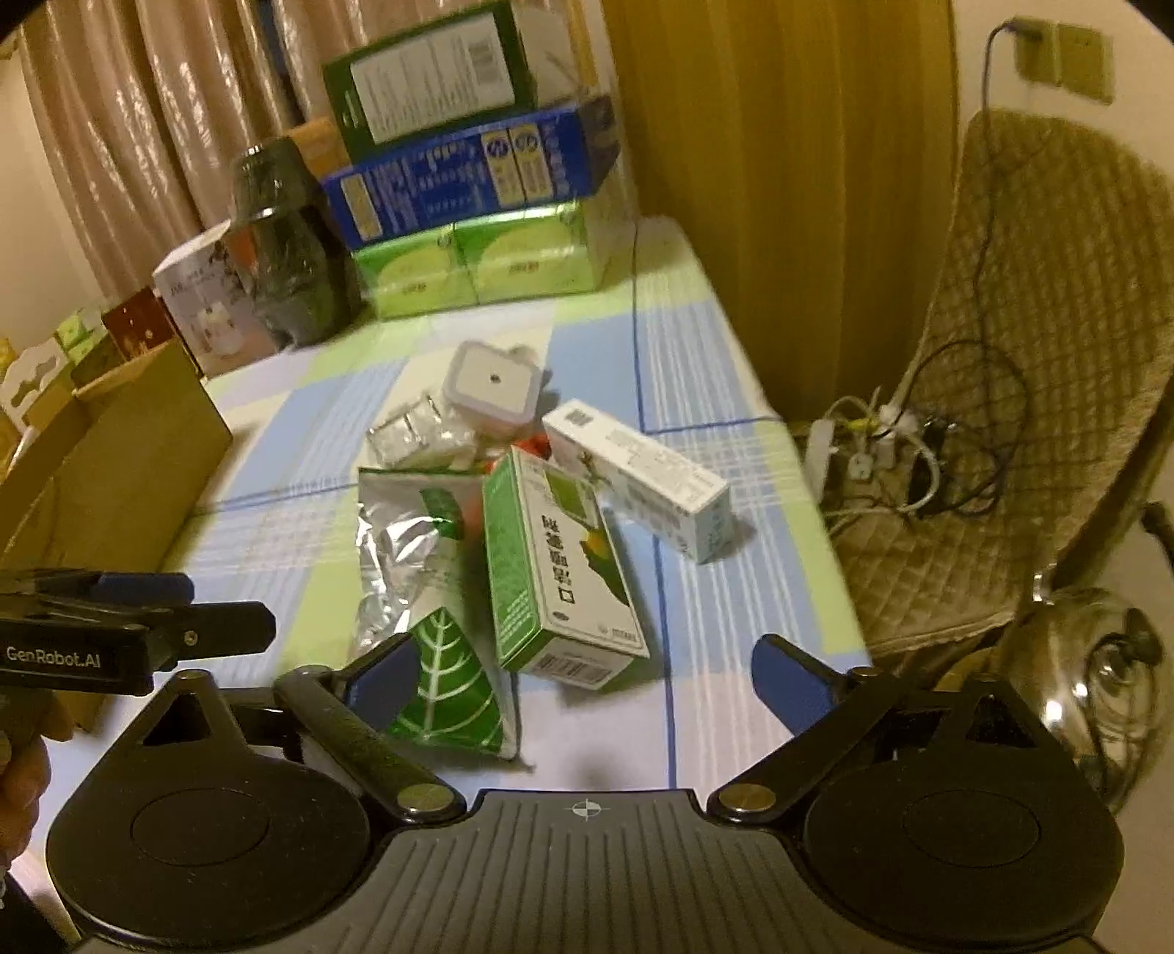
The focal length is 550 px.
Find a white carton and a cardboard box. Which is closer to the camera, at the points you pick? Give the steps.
White carton: pixel (679, 498), depth ≈ 26.0 cm
Cardboard box: pixel (564, 617), depth ≈ 20.6 cm
Depths: 20.6 < 26.0
Answer: cardboard box
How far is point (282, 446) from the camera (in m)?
0.45
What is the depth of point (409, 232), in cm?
50.0
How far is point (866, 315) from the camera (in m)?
0.77
